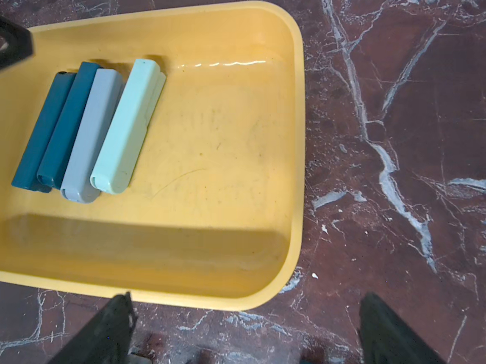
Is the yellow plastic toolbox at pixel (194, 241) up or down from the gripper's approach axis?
down
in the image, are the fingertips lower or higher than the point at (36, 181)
lower
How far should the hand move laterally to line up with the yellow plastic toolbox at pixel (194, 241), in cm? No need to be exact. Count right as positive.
-5
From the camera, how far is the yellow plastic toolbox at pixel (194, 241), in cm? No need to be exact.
29
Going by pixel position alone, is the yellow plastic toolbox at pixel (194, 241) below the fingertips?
no
